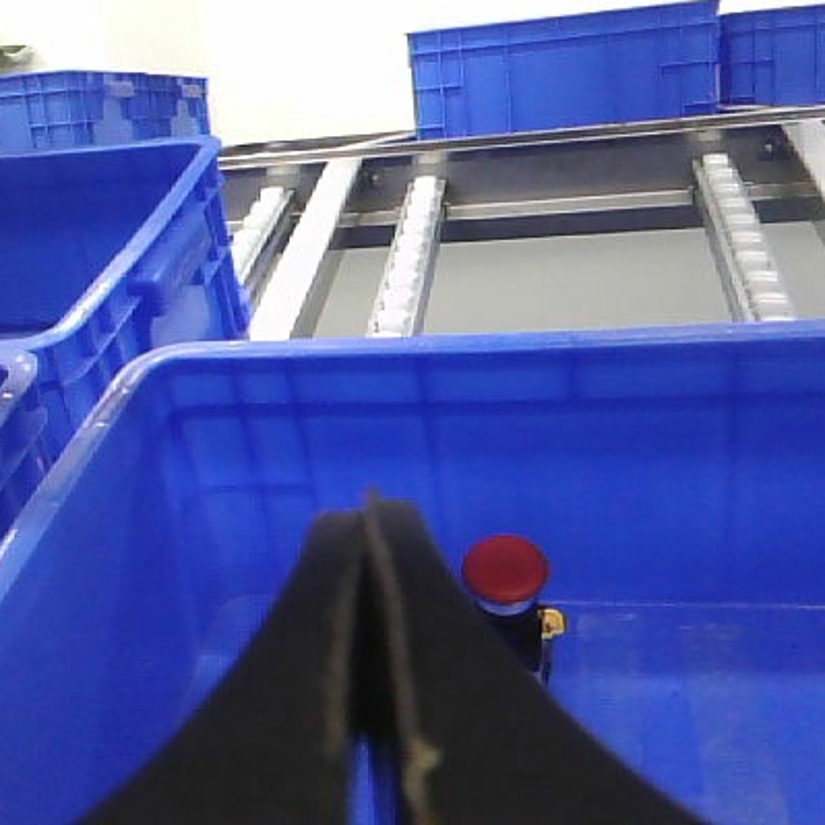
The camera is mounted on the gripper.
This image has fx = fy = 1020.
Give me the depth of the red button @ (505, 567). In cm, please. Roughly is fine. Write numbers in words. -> Forty-six centimetres
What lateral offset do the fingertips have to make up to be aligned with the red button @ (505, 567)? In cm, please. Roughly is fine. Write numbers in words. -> Seven centimetres to the right
